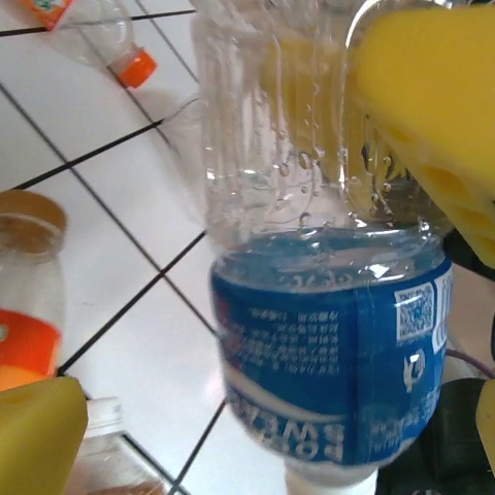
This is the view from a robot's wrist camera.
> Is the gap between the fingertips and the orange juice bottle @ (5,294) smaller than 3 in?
no
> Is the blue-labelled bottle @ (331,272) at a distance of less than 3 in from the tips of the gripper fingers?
yes
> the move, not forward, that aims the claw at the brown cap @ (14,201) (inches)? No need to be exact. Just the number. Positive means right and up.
(-5, 0)
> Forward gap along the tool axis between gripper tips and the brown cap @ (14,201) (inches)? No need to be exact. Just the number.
5
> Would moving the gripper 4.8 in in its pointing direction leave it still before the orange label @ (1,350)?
no
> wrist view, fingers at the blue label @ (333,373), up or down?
up
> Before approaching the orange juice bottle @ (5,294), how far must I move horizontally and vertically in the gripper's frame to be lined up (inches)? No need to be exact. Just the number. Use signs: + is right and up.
(-6, -2)
